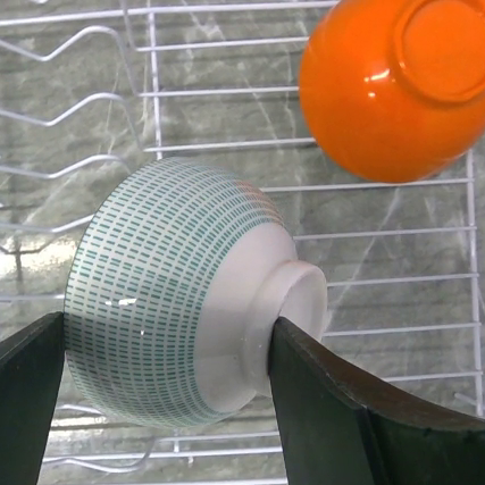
(1) width of the white bowl located at 186,273?
A) 7 centimeters
B) 4 centimeters
Solution: A
(2) Check which of the white bowl located at 186,273 and the white dish rack is farther from the camera.
A) the white bowl
B) the white dish rack
Solution: B
